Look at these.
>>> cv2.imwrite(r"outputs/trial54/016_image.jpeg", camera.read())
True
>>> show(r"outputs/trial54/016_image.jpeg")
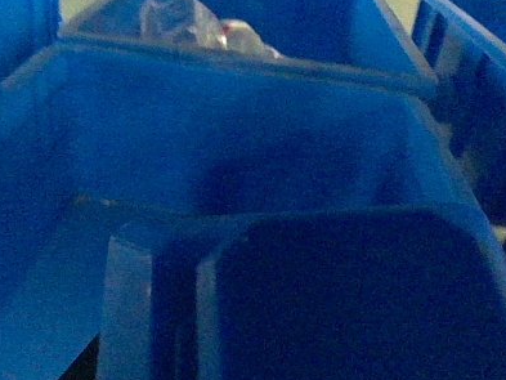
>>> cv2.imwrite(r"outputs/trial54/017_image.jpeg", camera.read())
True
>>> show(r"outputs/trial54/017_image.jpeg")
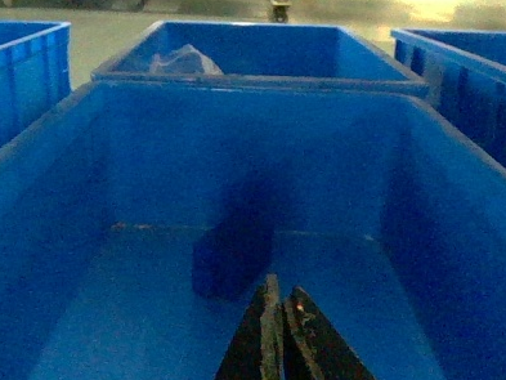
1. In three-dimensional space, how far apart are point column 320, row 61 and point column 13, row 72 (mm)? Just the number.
521
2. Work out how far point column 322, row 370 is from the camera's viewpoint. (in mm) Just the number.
76
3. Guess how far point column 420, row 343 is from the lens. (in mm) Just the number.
412
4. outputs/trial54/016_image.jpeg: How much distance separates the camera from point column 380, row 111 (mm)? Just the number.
452
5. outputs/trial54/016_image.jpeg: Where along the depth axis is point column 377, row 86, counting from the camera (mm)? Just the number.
452
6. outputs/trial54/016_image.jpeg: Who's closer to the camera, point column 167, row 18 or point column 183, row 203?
point column 183, row 203
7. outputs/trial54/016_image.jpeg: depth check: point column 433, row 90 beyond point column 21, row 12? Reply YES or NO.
NO
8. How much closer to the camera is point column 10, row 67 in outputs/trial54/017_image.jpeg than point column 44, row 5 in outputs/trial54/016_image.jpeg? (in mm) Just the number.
116
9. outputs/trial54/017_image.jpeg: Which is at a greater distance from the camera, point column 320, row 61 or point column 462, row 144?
point column 320, row 61
